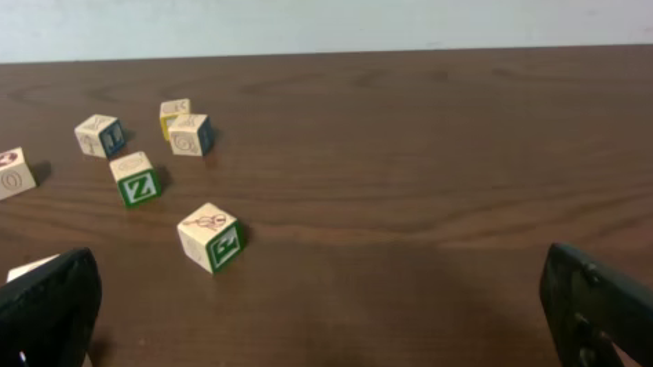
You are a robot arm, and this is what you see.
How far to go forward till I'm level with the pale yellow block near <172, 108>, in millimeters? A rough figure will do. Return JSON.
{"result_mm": 337}
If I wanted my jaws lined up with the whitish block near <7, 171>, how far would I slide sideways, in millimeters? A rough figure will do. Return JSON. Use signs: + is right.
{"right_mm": -260}
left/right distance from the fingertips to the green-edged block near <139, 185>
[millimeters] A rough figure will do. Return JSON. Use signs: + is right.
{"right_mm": -143}
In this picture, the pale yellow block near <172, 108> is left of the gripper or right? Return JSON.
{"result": "left"}
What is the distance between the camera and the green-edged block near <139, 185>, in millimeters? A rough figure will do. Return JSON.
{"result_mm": 367}
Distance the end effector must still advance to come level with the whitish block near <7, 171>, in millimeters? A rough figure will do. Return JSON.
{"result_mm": 251}
